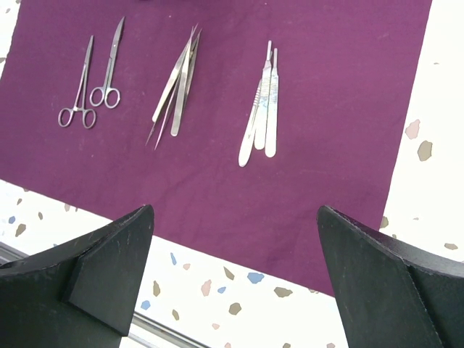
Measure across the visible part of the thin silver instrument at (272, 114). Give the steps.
True span ≈ 12.5 cm
Edges: (270, 157), (276, 49)
Apparent span = √((276 - 270)² + (157 - 49)²) = 108 px
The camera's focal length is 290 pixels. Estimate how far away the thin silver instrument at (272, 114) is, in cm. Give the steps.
Depth = focal length × true span / apparent span = 290 × 12.5 / 108 = 33.6 cm
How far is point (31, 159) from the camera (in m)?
0.44
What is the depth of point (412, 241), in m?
0.26
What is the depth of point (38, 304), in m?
0.06
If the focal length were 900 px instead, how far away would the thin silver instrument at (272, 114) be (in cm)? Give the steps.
Depth = focal length × true span / apparent span = 900 × 12.5 / 108 = 104.2 cm
